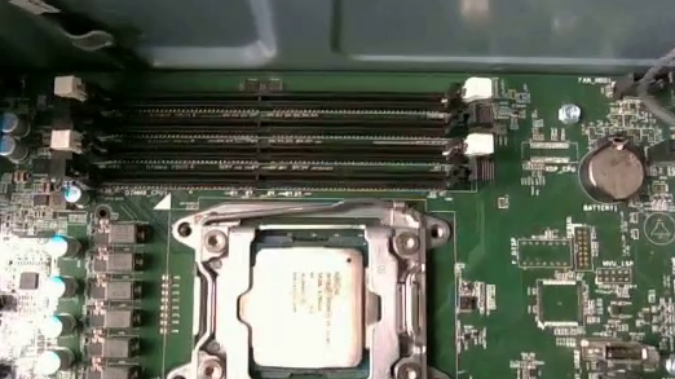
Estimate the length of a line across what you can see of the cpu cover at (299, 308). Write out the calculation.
Physical size ≈ 8.3 cm
Endpoints: (194, 308), (424, 308)
Size in the image = 424 − 194 = 230 px
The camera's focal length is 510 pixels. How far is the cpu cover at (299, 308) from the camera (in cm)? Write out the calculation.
Distance = focal length × physical size ÷ size in the image = 510 × 8.3 ÷ 230 = 18.4 cm
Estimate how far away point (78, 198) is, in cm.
18.6
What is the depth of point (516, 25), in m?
0.169
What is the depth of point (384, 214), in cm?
19.0
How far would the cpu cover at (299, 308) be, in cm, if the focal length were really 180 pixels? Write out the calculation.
Distance = focal length × physical size ÷ size in the image = 180 × 8.3 ÷ 230 = 6.5 cm
